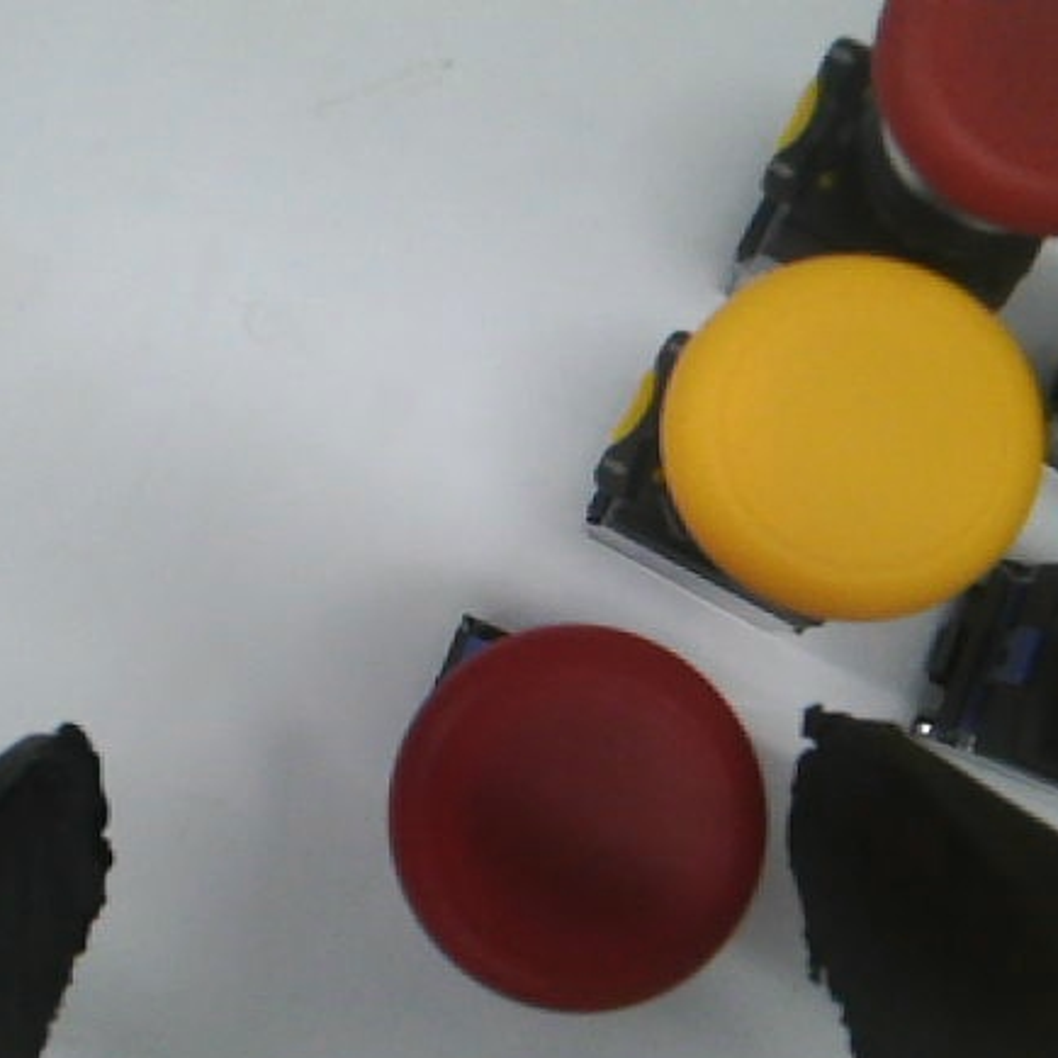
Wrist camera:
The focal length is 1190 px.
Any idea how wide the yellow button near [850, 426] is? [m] 0.037 metres
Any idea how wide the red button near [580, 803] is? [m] 0.038 metres
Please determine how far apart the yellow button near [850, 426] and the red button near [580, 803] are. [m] 0.047 metres
